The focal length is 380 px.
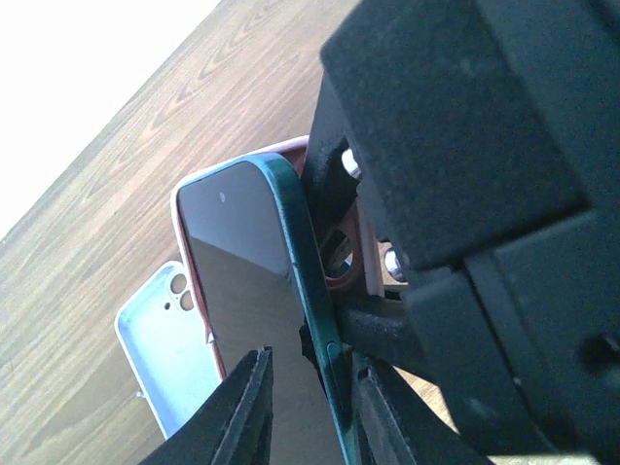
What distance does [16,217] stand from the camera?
1.337 feet

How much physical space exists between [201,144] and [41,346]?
22.9 centimetres

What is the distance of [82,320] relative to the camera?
32.4cm

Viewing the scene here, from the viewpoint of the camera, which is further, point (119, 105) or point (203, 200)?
point (119, 105)

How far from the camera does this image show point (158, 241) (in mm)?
321

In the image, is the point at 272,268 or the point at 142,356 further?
the point at 142,356

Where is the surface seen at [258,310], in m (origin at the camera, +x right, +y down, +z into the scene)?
(-0.014, 0.022, 0.105)

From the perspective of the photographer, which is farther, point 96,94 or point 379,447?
point 96,94

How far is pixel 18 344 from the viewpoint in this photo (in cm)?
34.4

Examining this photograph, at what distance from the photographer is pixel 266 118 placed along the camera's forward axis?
319 mm

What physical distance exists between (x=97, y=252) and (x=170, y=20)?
0.25 meters

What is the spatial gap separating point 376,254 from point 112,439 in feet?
0.93

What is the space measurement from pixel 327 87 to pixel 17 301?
16.54 inches

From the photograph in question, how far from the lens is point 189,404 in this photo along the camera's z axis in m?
0.26

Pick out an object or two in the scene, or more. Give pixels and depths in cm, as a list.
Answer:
- phone (242,272): 10.7 cm

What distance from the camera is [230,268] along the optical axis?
0.371 ft

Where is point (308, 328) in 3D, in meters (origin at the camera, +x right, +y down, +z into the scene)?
(0.000, 0.022, 0.087)

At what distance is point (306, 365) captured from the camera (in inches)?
3.62
